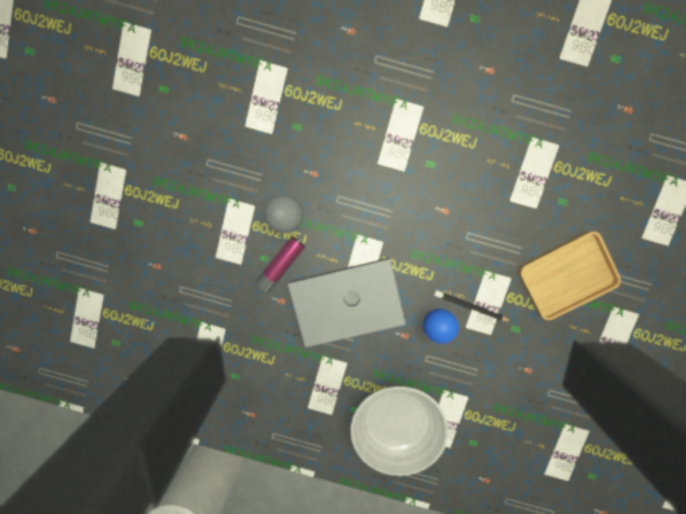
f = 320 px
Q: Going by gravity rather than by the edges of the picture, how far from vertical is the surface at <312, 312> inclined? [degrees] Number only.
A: 90
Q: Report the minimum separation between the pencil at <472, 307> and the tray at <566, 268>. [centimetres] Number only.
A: 3
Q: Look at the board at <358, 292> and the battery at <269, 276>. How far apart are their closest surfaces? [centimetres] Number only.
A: 1
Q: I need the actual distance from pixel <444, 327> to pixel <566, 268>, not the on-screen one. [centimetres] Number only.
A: 16
